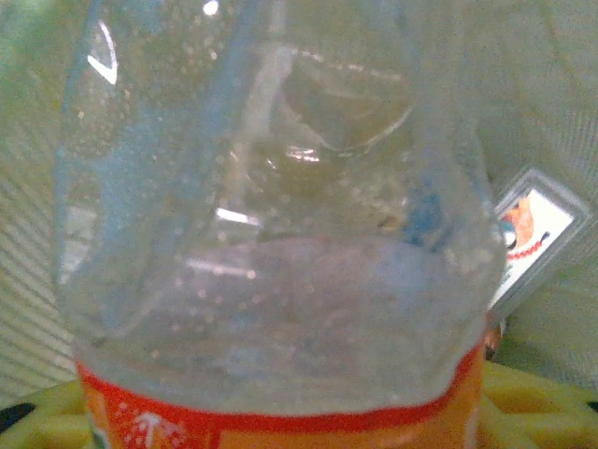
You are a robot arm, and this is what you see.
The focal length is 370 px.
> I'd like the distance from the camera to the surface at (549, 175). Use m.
0.198 metres, roughly.
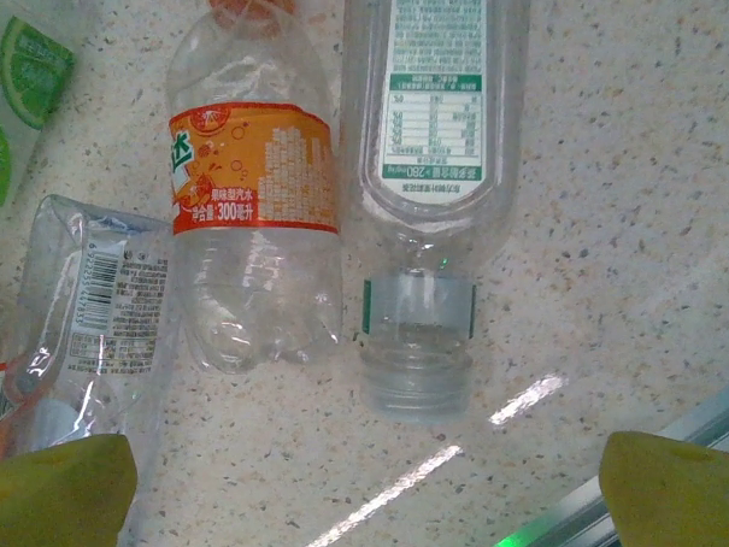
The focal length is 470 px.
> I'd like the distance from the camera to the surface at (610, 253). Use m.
0.194 metres, roughly.
